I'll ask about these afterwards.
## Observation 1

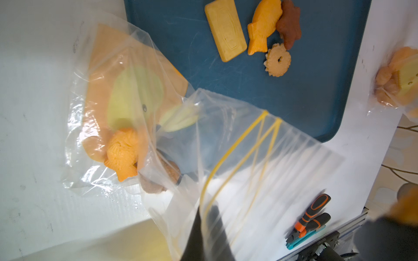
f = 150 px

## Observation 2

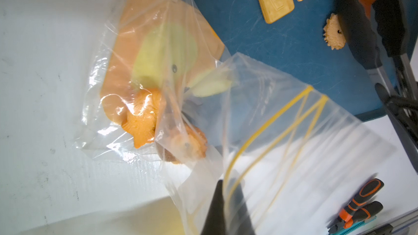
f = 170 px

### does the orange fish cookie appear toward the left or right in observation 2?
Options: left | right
left

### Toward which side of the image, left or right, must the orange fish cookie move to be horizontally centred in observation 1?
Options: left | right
right

